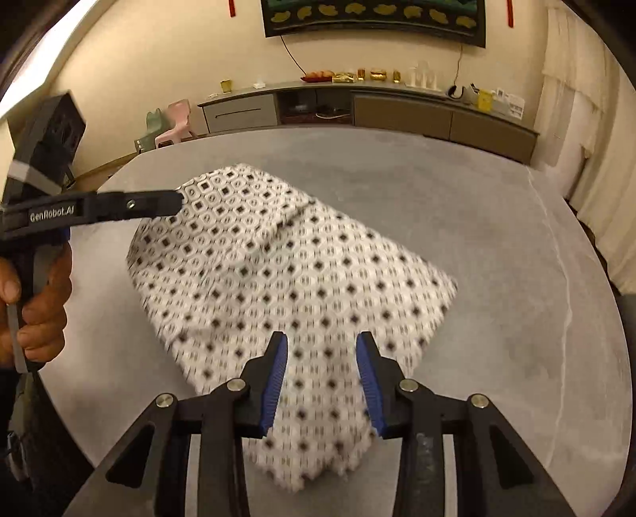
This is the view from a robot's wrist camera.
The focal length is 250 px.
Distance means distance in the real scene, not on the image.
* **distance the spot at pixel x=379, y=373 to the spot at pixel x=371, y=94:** 6.6 ft
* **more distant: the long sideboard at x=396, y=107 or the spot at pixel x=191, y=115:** the spot at pixel x=191, y=115
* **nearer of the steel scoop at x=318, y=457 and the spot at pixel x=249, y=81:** no steel scoop visible
